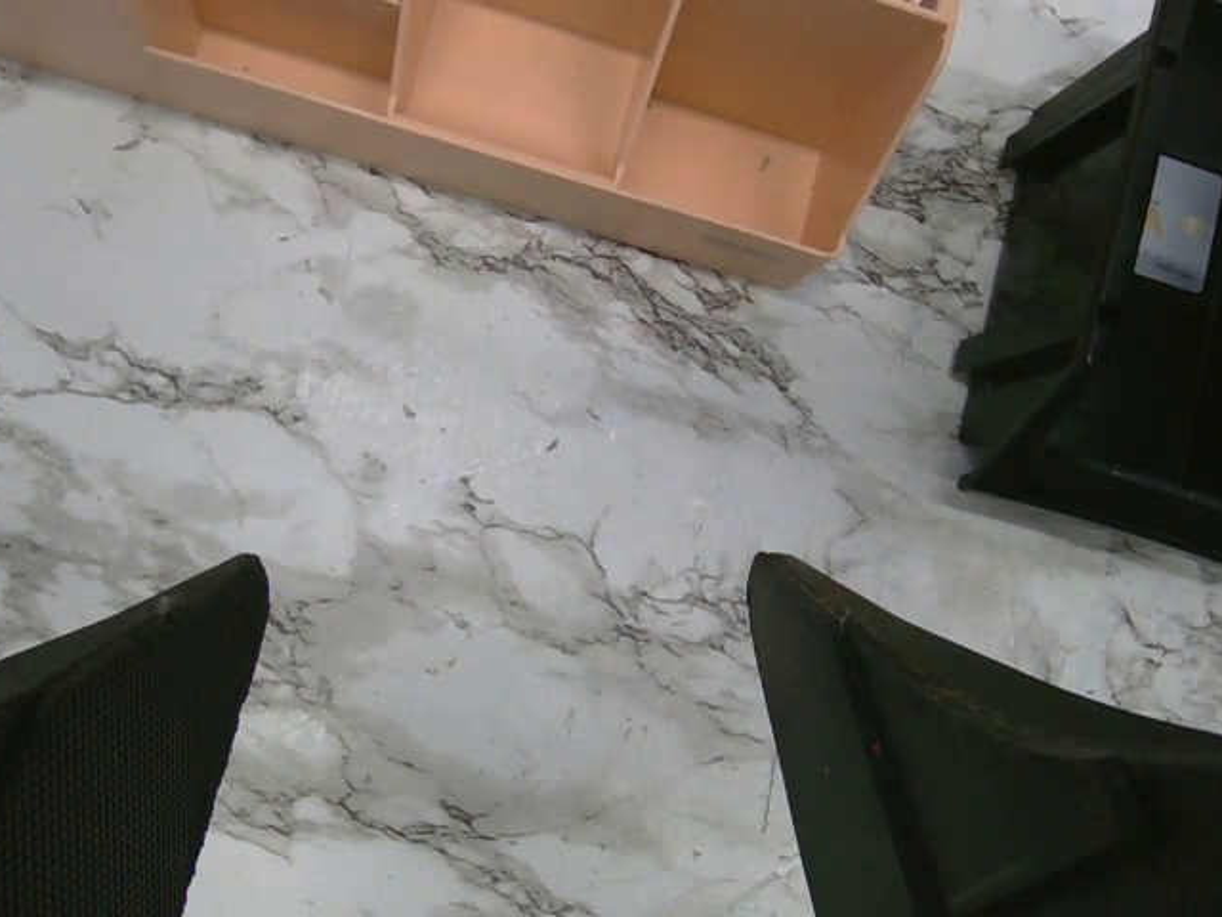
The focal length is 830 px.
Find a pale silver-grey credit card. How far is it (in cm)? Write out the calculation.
Pixel: (1184, 211)
Opposite edges: (1168, 283), (1193, 167)
Span in the image = √((1193 − 1168)² + (283 − 167)²) = 119 px
Real span ≈ 5.2 cm
Depth = focal length × real span ÷ span in the image = 830 × 5.2 ÷ 119 = 36.3 cm
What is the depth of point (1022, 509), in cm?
33.6
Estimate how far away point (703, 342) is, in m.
0.325
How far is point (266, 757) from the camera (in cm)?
29.8
